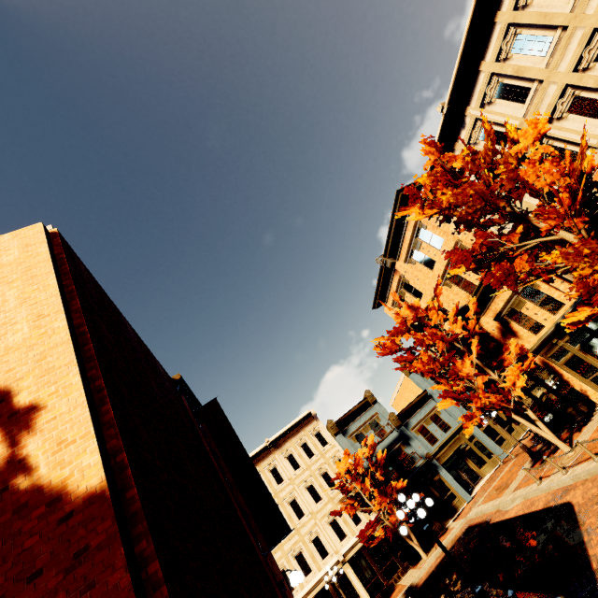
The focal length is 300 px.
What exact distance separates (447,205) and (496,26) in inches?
359

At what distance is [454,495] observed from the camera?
2423 cm

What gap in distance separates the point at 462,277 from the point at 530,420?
10.6 meters

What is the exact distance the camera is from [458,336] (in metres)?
16.9

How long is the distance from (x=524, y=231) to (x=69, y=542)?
529 inches

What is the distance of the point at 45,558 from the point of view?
2645 millimetres

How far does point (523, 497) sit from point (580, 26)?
1980 cm

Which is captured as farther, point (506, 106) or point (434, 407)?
point (434, 407)

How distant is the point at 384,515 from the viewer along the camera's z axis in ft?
73.5

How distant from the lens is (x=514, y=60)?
1251cm

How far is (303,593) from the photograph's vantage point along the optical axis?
20.9 m

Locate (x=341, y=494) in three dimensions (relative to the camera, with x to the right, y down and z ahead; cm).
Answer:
(354, 1630, 2489)

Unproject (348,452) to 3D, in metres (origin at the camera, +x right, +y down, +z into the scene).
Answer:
(3.93, 12.31, 23.95)

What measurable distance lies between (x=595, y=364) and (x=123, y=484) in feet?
67.3

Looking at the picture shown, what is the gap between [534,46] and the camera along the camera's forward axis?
11.8 metres

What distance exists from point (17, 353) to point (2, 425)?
42.8 inches

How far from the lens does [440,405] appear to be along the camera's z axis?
55.0ft

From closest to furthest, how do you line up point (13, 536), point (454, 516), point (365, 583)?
point (13, 536) < point (365, 583) < point (454, 516)

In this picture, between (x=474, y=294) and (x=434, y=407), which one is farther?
(x=434, y=407)

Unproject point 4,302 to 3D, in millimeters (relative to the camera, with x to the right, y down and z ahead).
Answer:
(-4787, 53, 4855)

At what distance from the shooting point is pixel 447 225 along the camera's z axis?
18.0 m

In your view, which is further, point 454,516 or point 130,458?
point 454,516

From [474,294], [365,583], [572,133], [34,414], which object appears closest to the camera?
[34,414]
